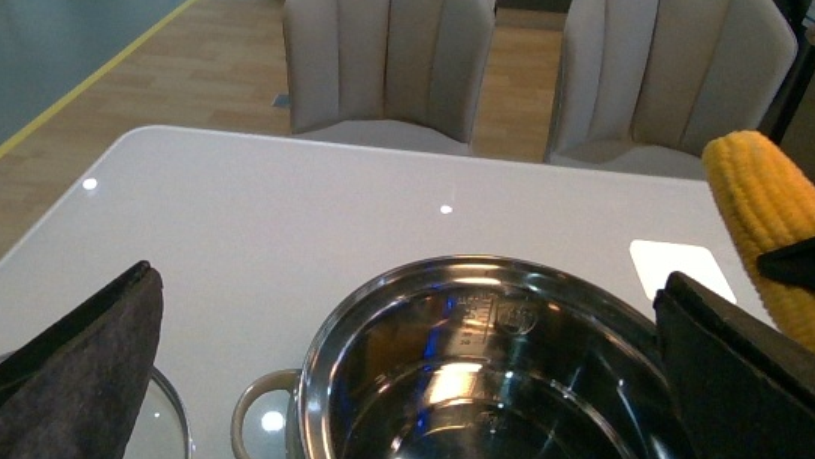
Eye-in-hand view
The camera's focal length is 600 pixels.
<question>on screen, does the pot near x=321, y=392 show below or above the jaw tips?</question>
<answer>below</answer>
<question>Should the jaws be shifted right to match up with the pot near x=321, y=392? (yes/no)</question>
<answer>no</answer>
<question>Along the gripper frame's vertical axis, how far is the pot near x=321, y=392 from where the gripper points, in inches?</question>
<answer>down by 8.4</answer>
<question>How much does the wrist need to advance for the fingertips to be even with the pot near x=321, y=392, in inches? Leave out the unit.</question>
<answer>5.9</answer>
